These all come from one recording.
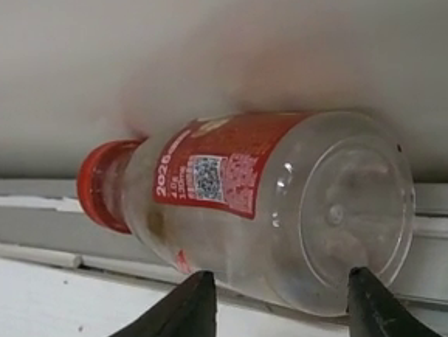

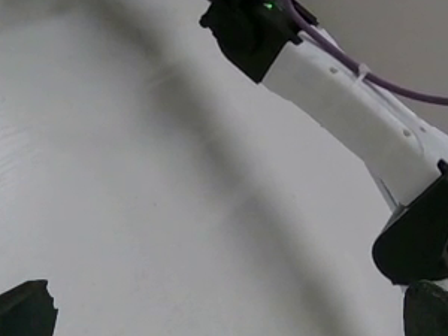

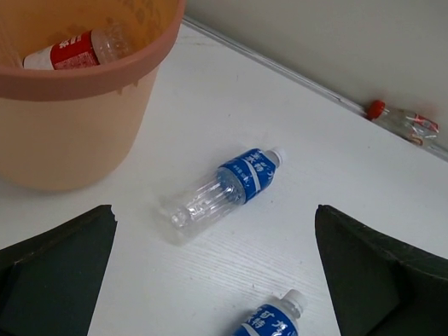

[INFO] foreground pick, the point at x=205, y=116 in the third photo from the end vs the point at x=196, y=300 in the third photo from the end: point at x=196, y=300 in the third photo from the end
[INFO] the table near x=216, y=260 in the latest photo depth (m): 0.456
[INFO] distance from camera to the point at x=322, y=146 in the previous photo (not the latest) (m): 0.766
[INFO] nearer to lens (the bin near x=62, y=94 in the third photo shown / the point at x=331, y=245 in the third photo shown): point at x=331, y=245 in the third photo shown
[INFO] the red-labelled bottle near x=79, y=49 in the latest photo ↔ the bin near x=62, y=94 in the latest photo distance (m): 0.162
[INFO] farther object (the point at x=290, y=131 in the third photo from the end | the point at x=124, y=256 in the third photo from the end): point at x=124, y=256 in the third photo from the end
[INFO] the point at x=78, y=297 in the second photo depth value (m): 0.460
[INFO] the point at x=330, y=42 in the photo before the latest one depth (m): 0.547
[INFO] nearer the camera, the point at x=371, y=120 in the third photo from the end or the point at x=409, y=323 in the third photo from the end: point at x=409, y=323 in the third photo from the end
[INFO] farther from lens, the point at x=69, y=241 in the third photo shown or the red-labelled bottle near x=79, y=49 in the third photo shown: red-labelled bottle near x=79, y=49 in the third photo shown
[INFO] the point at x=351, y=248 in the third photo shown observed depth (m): 0.105
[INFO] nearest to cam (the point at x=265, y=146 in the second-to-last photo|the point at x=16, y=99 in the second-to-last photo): point at x=16, y=99 in the second-to-last photo
